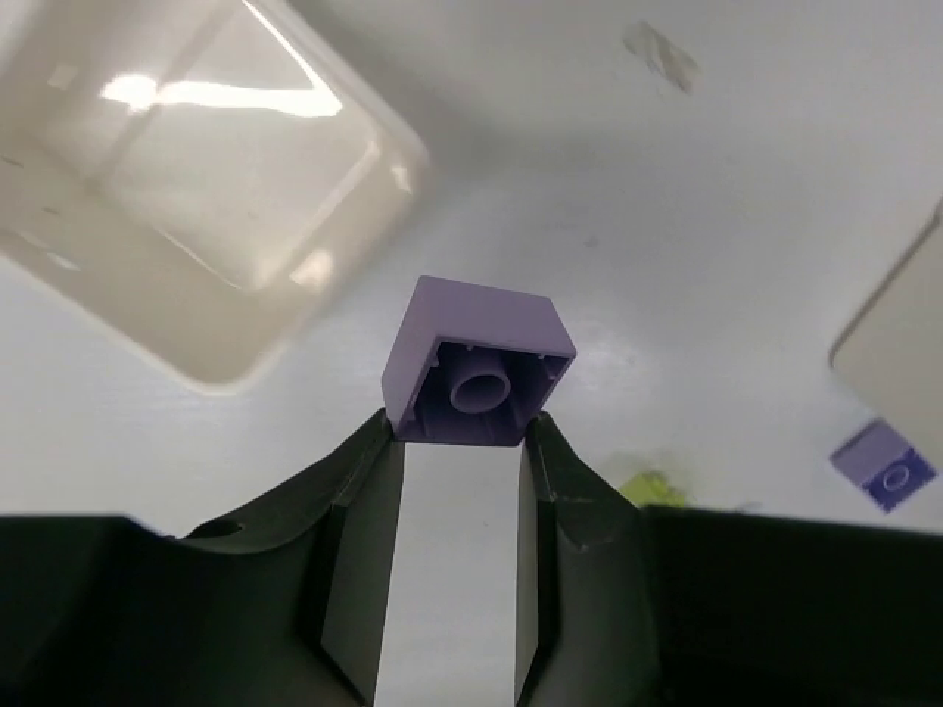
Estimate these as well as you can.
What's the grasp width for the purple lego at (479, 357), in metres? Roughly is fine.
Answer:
0.04
